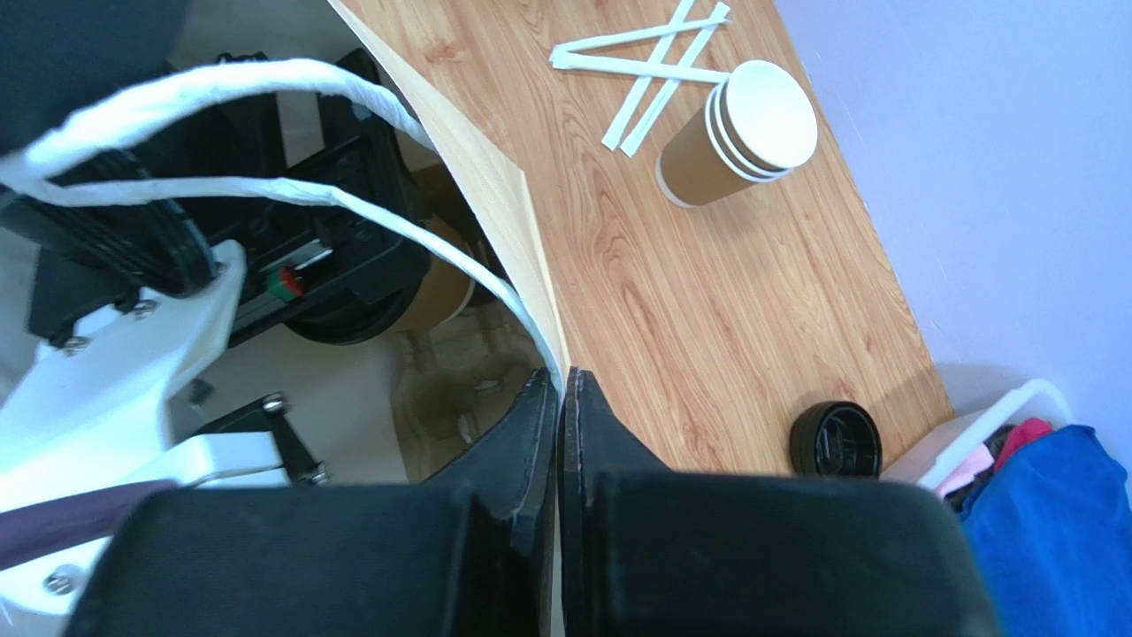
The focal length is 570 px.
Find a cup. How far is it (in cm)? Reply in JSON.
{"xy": [745, 142], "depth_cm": 41.4}
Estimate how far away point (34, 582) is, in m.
0.10
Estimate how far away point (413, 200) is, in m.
0.16
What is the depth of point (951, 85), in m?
0.53
